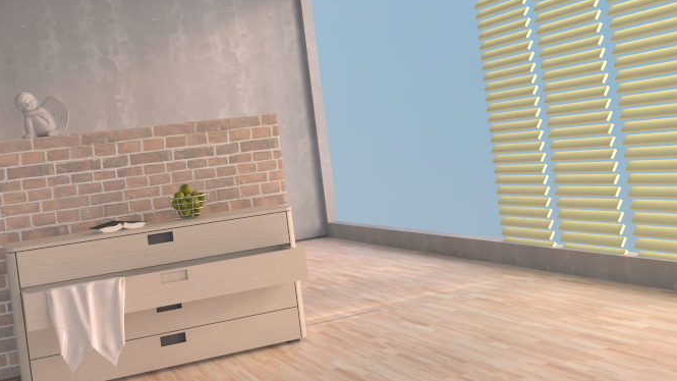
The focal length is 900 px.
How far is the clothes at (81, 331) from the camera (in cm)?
350.4
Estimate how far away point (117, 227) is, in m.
3.893
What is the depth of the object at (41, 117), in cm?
414.1
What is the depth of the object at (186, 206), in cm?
411.0
